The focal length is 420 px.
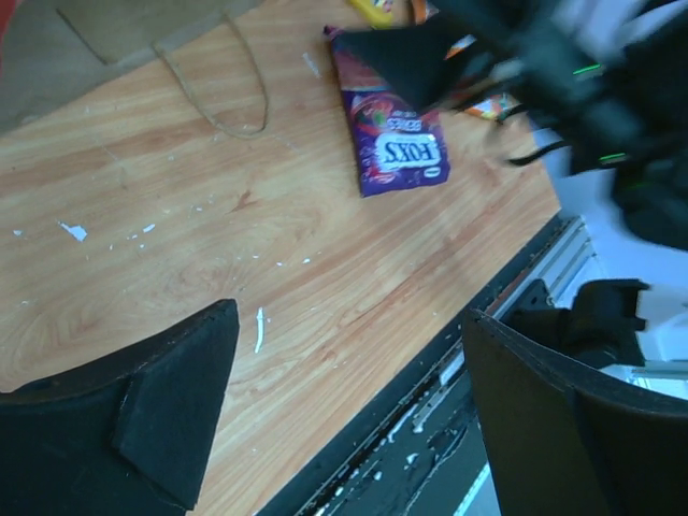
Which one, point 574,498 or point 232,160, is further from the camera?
point 232,160

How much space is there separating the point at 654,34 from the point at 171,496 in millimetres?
327

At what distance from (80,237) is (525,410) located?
26.6 cm

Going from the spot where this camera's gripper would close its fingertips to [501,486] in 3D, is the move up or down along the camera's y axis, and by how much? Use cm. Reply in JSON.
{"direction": "down", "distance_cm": 4.1}

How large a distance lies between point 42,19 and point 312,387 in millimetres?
311

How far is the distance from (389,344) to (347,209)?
0.440ft

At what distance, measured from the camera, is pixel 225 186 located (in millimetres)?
321

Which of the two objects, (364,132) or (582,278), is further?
(582,278)

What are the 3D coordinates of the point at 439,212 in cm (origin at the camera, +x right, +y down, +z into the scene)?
(10.1, -5.6, 47.9)

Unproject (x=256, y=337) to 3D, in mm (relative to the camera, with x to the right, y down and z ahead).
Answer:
(-71, 57, 318)

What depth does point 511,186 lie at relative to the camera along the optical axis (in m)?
0.591

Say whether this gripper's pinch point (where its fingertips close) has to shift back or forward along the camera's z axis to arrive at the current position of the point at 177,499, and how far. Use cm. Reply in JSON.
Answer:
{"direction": "back", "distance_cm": 4.7}

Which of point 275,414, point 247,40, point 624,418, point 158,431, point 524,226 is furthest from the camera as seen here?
point 524,226

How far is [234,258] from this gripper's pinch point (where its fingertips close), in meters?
0.190

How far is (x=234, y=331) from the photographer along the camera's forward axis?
148mm

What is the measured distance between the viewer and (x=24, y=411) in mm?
54

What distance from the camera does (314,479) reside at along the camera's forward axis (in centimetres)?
33.7

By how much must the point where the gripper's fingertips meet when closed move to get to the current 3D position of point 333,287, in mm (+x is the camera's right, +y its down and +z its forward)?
(-14, 4, 221)

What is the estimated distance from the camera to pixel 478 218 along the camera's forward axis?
528 mm

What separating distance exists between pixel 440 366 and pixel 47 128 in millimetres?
394

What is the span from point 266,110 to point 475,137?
31.1cm

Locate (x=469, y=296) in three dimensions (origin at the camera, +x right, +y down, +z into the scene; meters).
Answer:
(0.138, 0.040, 0.490)

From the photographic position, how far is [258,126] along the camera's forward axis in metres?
0.348

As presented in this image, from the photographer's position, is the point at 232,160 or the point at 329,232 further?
the point at 329,232

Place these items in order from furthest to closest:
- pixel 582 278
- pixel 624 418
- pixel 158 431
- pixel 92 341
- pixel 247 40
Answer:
pixel 582 278, pixel 247 40, pixel 92 341, pixel 158 431, pixel 624 418

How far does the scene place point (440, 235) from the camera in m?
0.473

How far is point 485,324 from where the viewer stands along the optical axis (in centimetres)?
12.7
